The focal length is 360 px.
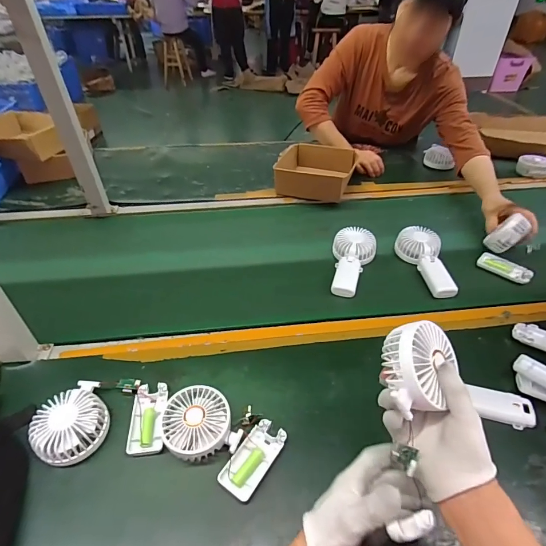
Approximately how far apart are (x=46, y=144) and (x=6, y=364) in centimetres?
65.0

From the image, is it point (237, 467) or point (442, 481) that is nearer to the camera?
point (442, 481)

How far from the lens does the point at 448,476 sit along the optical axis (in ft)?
1.100

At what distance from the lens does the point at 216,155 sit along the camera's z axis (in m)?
1.160

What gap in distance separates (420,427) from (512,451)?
20.3 cm

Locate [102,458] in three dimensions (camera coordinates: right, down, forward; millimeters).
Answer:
(-215, 235, 456)

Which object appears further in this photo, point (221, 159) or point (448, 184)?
point (221, 159)

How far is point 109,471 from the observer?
44.5 centimetres

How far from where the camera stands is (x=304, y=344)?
0.602 m

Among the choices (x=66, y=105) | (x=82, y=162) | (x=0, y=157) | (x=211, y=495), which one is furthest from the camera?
(x=0, y=157)

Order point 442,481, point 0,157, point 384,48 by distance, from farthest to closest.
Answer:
point 384,48 → point 0,157 → point 442,481

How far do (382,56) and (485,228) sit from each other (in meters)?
0.607

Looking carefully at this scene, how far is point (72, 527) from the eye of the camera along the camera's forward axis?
405 mm

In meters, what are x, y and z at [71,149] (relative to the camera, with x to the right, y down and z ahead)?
(-0.439, -0.269, 0.786)

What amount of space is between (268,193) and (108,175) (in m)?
0.476

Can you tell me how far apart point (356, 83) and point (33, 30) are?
32.73 inches

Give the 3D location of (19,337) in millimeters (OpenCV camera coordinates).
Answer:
(-382, 97, 543)

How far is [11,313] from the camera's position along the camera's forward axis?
0.522 m

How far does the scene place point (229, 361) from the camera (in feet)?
1.876

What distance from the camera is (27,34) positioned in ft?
2.108

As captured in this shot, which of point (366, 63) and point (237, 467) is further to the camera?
point (366, 63)

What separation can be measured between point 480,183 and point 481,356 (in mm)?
474

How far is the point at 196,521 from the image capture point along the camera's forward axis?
408mm
